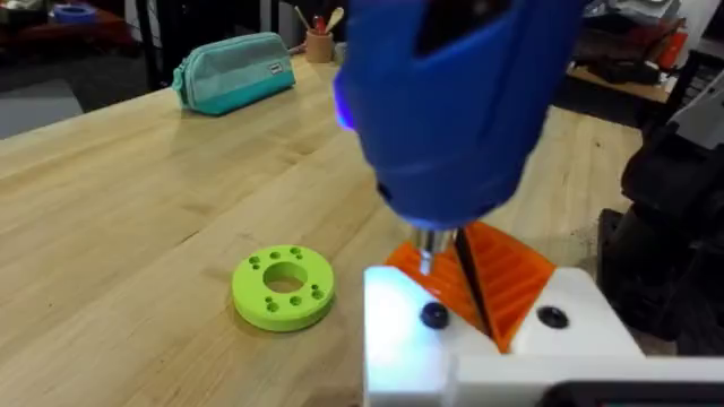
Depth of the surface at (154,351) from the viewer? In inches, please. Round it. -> ~12 inches
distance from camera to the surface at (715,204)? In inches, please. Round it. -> ~12 inches
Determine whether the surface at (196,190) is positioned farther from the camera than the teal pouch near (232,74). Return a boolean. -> False
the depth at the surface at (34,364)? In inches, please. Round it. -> ~11 inches
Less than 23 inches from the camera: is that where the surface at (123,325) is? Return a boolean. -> True
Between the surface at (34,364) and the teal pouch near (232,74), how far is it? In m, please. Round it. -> ~0.45 metres
